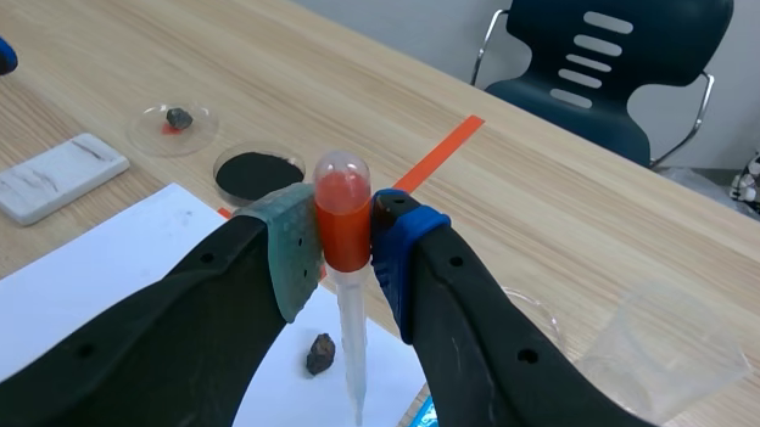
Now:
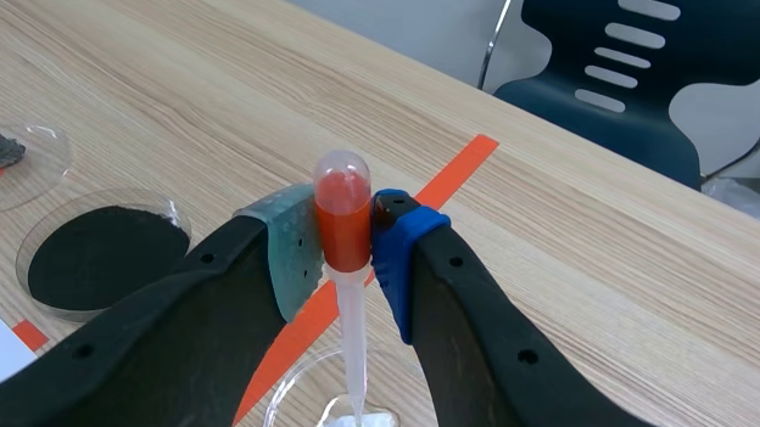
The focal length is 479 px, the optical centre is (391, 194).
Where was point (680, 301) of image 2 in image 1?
[592, 212]
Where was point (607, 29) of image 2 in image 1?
[575, 40]
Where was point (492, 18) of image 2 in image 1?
[482, 29]
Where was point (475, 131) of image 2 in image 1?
[469, 113]
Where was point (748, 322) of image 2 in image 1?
[631, 225]
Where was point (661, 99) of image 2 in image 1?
[621, 97]
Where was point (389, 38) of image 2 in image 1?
[396, 43]
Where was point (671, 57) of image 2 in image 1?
[627, 63]
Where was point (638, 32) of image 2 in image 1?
[601, 42]
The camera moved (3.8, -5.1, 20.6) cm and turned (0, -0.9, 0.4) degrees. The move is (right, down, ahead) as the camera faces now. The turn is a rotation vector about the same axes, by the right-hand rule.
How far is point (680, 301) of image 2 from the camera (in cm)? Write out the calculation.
Match in image 1: (592, 212)
Lens distortion: small
Without the rotation = (592, 212) rotated by (0, 0.9, -0.4) degrees = (601, 211)
Parallax in y = 211 − 301 = -90 px
Pixels from centre = 211 − 194 = 17 px
Depth = (focal length × move down − pixels from centre × move ahead) ÷ parallax = (479 × (-5.1) − 17 × 20.6) ÷ (-90) = (-2442.9 − 350.2) ÷ (-90) = -2793.1 ÷ (-90) = 31.0 cm
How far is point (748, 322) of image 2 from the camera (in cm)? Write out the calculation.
Match in image 1: (631, 225)
Lens distortion: small
Without the rotation = (631, 225) rotated by (0, 0.9, -0.4) degrees = (641, 224)
Parallax in x = 641 − 748 = -107 px
Pixels from centre = 641 − 391 = 250 px
Depth = (focal length × move right − pixels from centre × move ahead) ÷ parallax = (479 × 3.8 − 250 × 20.6) ÷ (-107) = (1820.2 − 5150) ÷ (-107) = -3329.8 ÷ (-107) = 31.1 cm
